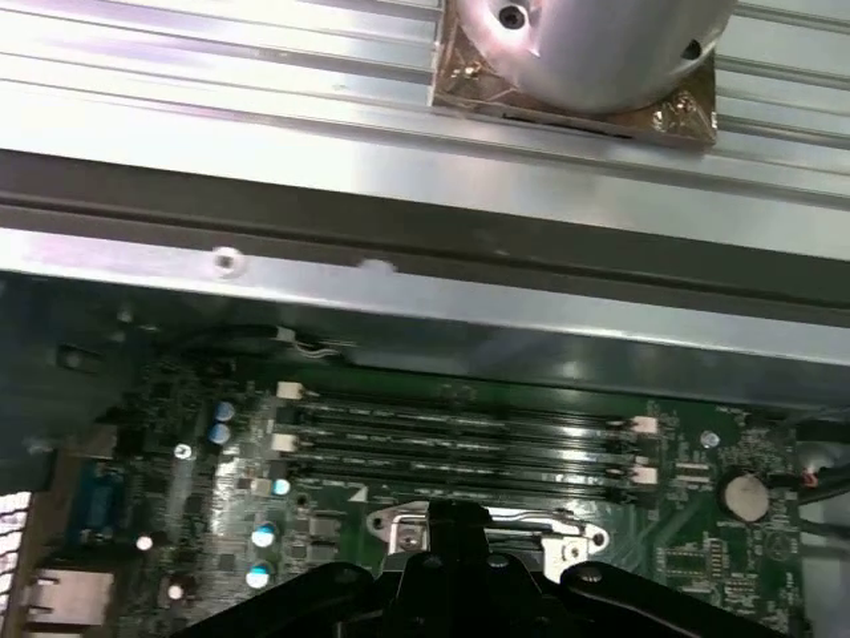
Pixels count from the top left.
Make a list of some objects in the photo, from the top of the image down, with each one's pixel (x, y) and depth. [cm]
1. silver cylindrical metal base: [582, 56], 24.9 cm
2. brown square mounting plate: [465, 84], 28.0 cm
3. black cable: [223, 332], 17.6 cm
4. blue capacitor: [225, 411], 21.2 cm
5. black memory slot: [523, 423], 23.0 cm
6. blue capacitor: [218, 433], 20.9 cm
7. black memory slot: [360, 444], 22.1 cm
8. black memory slot: [442, 472], 22.3 cm
9. black cable: [841, 473], 25.0 cm
10. green computer motherboard: [237, 480], 21.5 cm
11. blue capacitor: [280, 487], 20.8 cm
12. black memory slot: [493, 489], 22.4 cm
13. black cable: [829, 491], 24.9 cm
14. black cable: [826, 531], 25.3 cm
15. blue capacitor: [263, 536], 20.4 cm
16. blue capacitor: [258, 576], 20.1 cm

